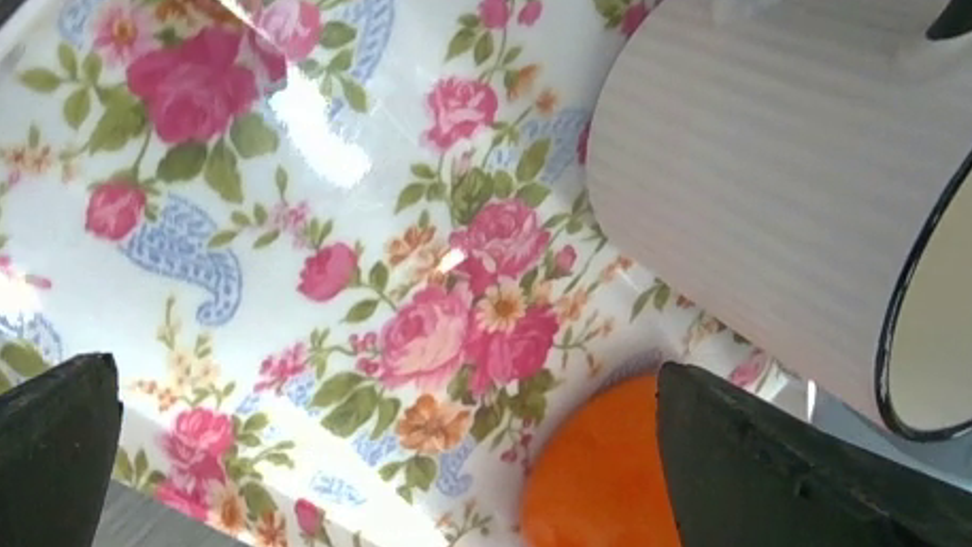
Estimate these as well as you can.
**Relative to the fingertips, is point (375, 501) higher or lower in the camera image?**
lower

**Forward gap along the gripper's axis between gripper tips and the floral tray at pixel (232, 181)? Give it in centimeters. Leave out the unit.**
6

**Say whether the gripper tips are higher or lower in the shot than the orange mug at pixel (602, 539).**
higher

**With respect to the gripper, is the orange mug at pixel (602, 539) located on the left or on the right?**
right

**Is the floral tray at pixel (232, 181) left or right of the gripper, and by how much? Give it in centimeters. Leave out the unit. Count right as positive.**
-3

